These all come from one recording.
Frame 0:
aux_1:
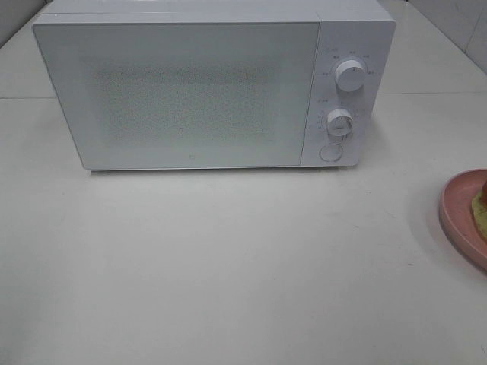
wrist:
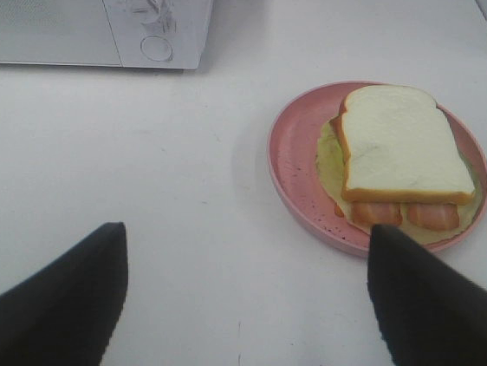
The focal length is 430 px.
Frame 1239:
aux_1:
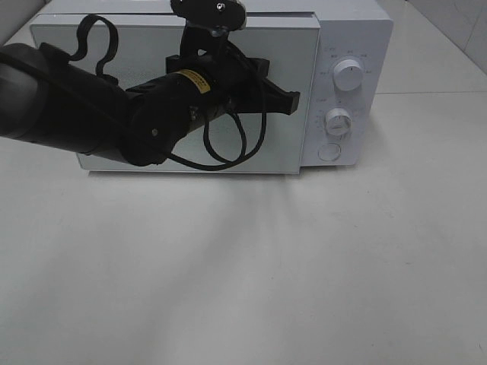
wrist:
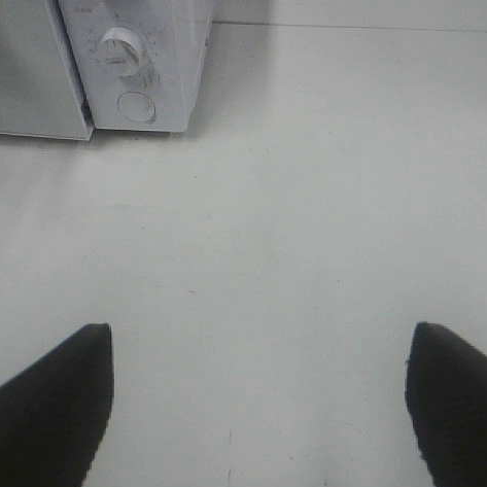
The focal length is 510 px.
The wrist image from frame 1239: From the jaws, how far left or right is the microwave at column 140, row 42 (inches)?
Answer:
Left: 3.8 inches.
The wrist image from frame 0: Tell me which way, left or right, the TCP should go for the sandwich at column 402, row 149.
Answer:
Right.
